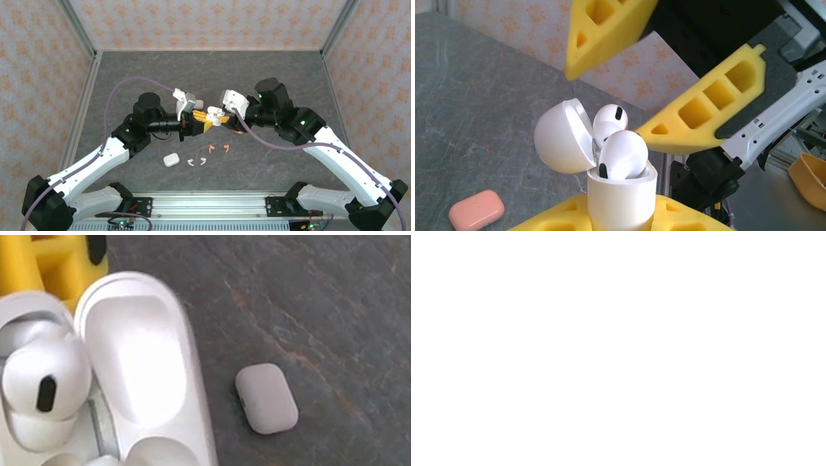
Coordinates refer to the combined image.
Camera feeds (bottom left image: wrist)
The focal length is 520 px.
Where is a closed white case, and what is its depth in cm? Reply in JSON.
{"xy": [267, 396], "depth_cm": 43.2}
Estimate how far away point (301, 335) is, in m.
0.499
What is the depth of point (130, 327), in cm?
9.7
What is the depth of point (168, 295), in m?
0.095
